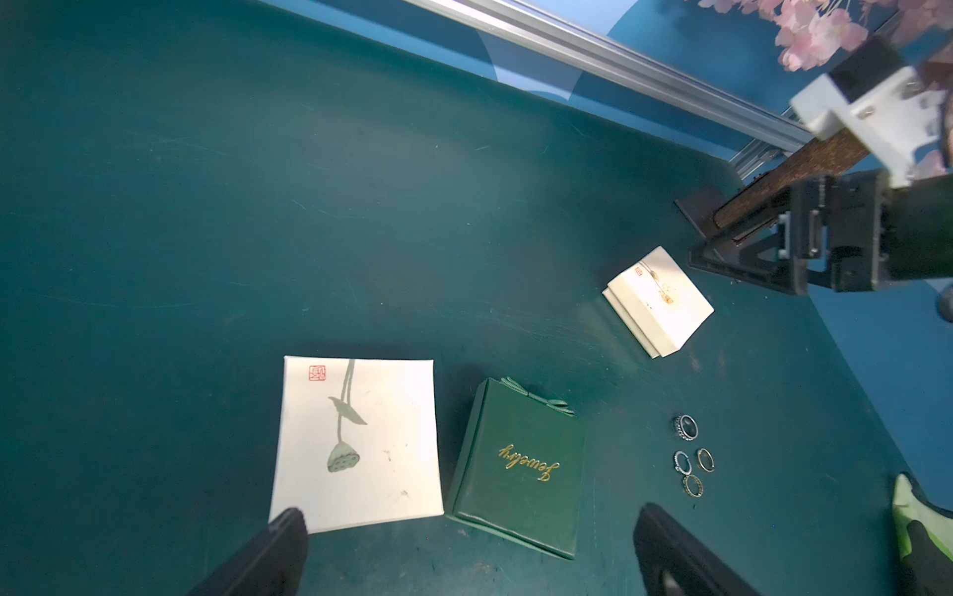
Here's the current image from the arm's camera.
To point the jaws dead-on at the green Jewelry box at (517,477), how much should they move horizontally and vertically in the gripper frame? right 3 cm, then down 9 cm
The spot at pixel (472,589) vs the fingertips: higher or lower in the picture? lower
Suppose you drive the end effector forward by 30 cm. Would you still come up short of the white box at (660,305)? nope
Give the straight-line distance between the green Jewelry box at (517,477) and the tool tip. 12 cm
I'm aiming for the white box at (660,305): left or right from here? right
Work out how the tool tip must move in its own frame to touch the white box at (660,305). right 18 cm, then down 5 cm, then forward 23 cm
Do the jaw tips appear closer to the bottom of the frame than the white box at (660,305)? yep
